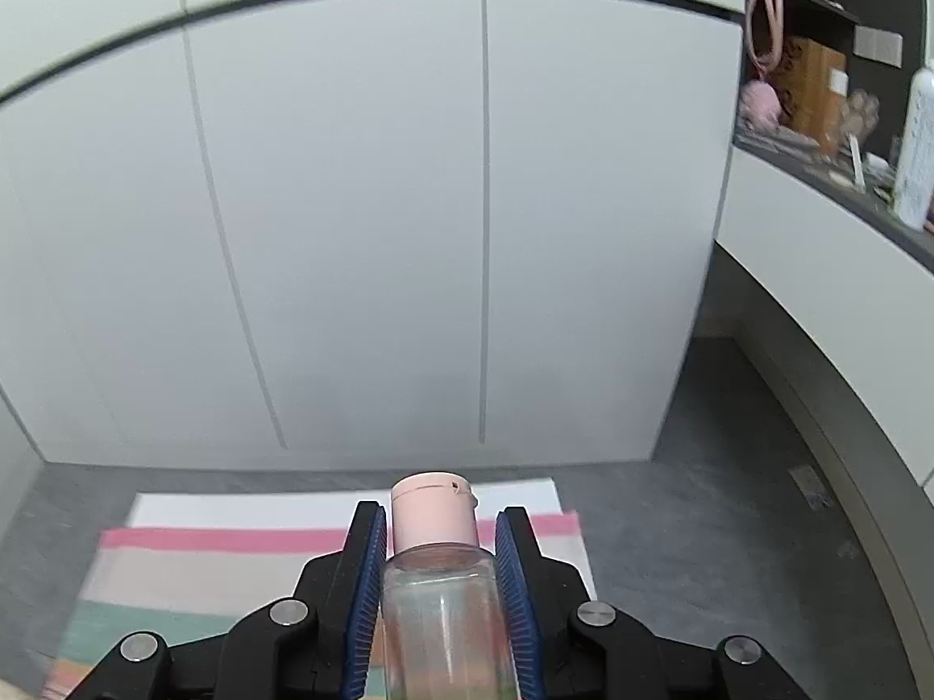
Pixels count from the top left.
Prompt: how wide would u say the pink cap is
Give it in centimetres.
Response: 2.0 cm

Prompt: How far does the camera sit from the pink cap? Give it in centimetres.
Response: 11.2 cm

